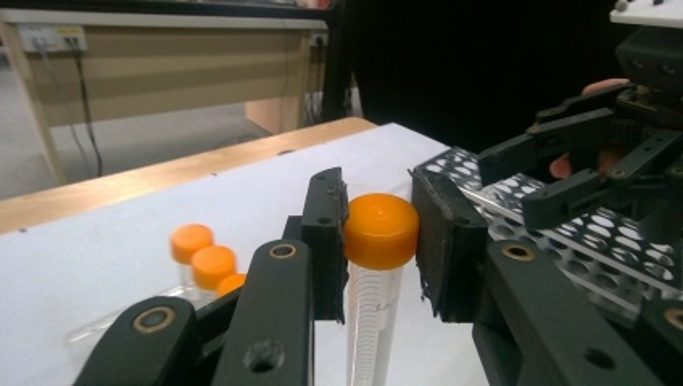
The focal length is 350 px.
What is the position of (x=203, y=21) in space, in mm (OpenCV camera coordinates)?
(-558, -696, 1408)

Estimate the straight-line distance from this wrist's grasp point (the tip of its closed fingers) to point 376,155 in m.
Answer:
0.475

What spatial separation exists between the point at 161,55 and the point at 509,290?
1.645 m

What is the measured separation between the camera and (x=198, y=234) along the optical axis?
0.598ft

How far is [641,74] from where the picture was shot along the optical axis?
212 millimetres

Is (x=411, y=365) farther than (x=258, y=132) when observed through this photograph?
No

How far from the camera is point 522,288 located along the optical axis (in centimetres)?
6.0

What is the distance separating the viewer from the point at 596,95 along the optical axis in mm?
233

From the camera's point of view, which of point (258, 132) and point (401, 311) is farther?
point (258, 132)

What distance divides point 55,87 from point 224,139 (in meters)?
0.949

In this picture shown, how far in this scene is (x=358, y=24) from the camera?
4.945 feet

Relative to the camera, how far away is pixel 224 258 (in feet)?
0.558

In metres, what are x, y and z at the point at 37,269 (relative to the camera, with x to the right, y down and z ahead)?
(-0.261, 0.066, 0.299)

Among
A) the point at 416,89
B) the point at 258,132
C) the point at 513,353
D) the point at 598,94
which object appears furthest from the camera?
the point at 258,132

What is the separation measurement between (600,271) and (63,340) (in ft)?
1.446

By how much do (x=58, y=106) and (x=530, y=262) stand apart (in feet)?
5.393

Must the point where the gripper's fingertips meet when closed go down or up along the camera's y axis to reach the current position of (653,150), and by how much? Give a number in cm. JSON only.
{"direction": "up", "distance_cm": 2.5}

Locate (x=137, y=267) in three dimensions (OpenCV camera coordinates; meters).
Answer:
(-0.184, 0.068, 0.314)

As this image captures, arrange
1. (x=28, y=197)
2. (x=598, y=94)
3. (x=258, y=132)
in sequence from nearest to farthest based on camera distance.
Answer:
(x=598, y=94) < (x=28, y=197) < (x=258, y=132)

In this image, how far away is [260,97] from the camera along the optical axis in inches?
69.67

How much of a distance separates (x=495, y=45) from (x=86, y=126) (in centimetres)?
154.9

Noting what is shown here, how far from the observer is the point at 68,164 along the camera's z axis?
1.423m

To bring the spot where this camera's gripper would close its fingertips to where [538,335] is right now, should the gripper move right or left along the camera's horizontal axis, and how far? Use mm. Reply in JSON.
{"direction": "right", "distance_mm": 19}

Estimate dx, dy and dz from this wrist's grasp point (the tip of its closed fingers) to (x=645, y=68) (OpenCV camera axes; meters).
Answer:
(0.172, -0.077, 0.096)

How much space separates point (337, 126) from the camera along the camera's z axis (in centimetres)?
72.5

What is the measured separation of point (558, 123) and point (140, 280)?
0.349 meters

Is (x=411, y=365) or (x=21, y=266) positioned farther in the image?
(x=21, y=266)
